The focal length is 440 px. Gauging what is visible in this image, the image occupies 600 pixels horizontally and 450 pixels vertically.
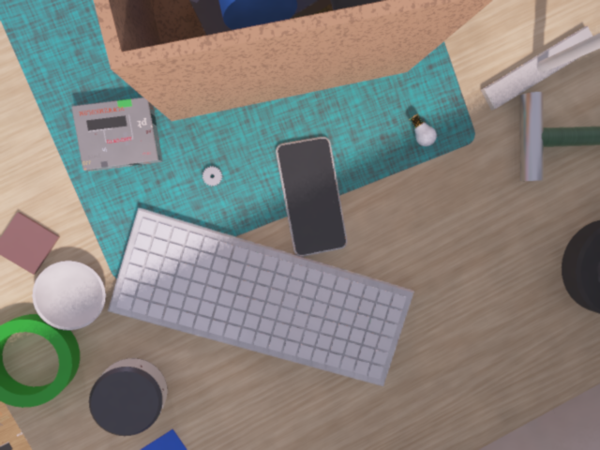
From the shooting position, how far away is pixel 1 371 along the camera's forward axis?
525mm

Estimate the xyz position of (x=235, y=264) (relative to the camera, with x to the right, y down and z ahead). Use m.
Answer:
(-0.078, 0.049, 0.533)

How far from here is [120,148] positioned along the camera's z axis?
0.50 m

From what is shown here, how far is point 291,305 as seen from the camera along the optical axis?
54.3cm

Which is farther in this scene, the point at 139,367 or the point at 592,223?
the point at 592,223

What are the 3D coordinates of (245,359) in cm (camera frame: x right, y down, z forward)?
(-7.0, 17.2, 56.1)

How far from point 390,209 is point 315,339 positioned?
192 millimetres

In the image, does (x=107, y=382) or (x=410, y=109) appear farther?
(x=410, y=109)

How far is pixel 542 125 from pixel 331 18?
1.190ft

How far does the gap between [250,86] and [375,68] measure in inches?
5.84

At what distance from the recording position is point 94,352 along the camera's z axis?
54.2 centimetres

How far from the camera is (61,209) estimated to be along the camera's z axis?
527 millimetres

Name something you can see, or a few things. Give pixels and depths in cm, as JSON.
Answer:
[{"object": "bulb", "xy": [423, 131], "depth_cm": 53.9}, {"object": "phone", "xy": [311, 196], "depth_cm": 54.5}, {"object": "box", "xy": [117, 134], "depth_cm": 50.1}, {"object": "tile", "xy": [26, 243], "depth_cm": 52.1}]

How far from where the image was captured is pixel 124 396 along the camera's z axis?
1.688 ft

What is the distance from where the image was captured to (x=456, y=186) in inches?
22.50

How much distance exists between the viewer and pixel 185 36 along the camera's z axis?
523mm

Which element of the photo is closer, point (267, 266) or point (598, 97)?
point (267, 266)

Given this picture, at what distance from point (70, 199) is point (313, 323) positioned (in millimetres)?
332
